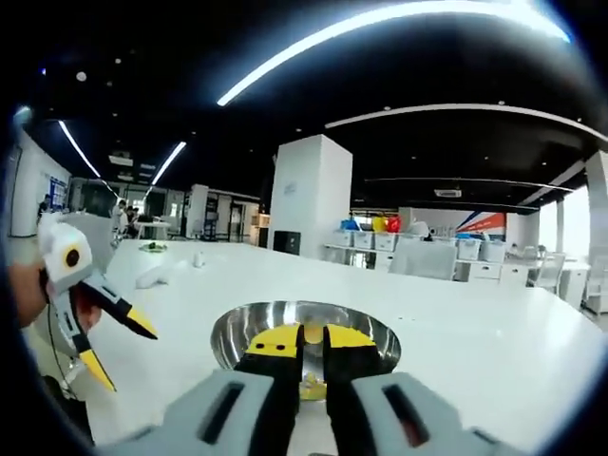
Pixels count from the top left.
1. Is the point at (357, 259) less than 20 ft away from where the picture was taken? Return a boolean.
true
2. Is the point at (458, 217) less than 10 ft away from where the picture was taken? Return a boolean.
false
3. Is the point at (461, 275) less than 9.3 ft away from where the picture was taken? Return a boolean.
true
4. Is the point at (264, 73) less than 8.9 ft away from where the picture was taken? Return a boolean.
true
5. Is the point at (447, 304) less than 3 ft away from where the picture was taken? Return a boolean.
true
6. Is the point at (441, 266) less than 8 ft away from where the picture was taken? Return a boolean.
true
